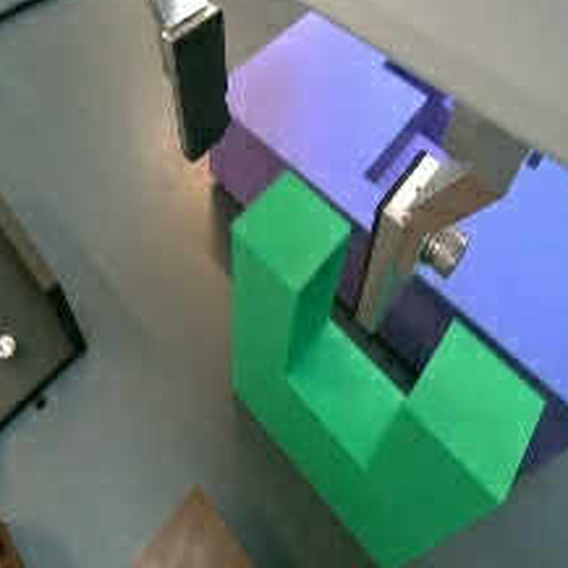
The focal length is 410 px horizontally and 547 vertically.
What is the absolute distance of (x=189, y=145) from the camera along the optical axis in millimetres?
150

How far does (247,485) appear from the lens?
198 mm

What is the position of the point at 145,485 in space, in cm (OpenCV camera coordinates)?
(-6.7, 7.3, 19.2)

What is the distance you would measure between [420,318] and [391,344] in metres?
0.03

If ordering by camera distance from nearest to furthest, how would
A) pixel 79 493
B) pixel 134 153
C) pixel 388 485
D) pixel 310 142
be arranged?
pixel 388 485 → pixel 79 493 → pixel 310 142 → pixel 134 153

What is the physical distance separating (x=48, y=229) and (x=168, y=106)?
0.12 m

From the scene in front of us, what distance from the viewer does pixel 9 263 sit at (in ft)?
0.76

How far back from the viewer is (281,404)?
18.1cm

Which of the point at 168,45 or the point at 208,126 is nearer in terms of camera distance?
the point at 168,45

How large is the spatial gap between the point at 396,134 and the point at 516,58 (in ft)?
0.62

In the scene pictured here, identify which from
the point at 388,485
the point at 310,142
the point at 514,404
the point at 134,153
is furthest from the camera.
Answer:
the point at 134,153

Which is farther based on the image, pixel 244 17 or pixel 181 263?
pixel 244 17

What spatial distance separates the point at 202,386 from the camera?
0.716ft

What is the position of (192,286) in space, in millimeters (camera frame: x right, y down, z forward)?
(-56, 1, 246)

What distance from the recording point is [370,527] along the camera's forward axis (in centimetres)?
17.4

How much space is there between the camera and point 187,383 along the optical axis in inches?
8.58

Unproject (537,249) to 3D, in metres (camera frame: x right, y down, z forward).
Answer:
(0.128, -0.013, 0.212)

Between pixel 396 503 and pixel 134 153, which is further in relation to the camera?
pixel 134 153

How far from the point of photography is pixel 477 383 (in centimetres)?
12.2

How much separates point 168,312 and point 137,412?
48 millimetres

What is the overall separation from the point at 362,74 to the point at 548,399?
17.4 cm

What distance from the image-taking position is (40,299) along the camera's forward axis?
223 millimetres

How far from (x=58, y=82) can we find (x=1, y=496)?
245mm
